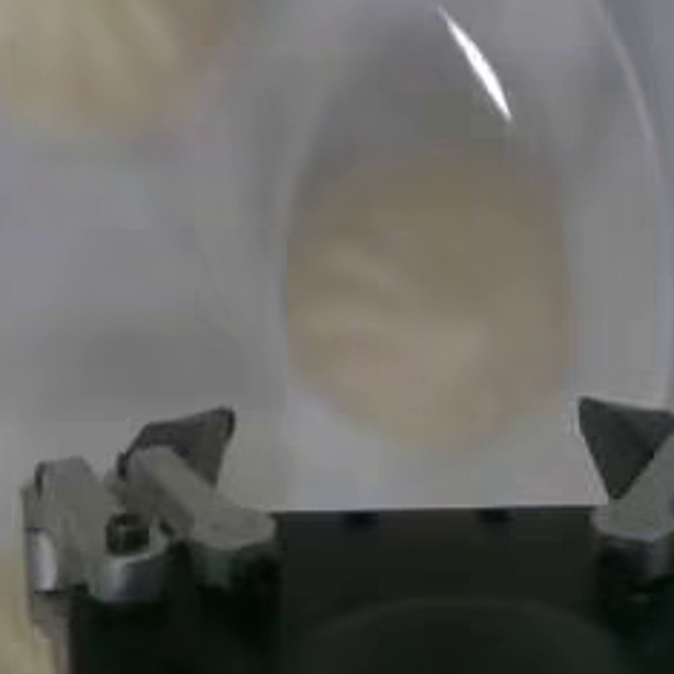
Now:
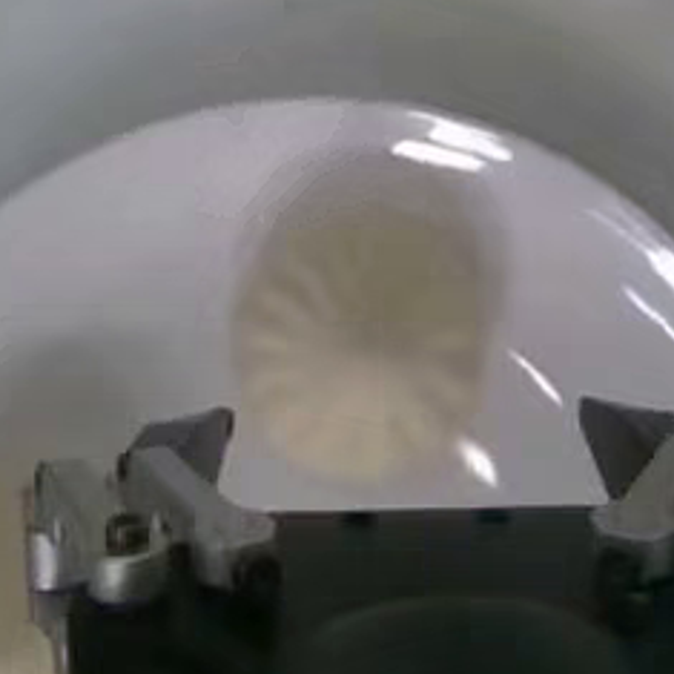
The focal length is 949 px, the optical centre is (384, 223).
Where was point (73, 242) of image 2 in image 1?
out of view
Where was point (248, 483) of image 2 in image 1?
out of view
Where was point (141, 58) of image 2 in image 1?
out of view
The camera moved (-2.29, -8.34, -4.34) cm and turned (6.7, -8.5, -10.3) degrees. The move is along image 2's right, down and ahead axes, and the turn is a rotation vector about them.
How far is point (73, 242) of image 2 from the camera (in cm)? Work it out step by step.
Same point in image 1: out of view, so can't triangulate
Estimated depth ≈ 28.5 cm
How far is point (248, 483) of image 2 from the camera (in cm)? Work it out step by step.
Same point in image 1: out of view, so can't triangulate
Estimated depth ≈ 30.1 cm
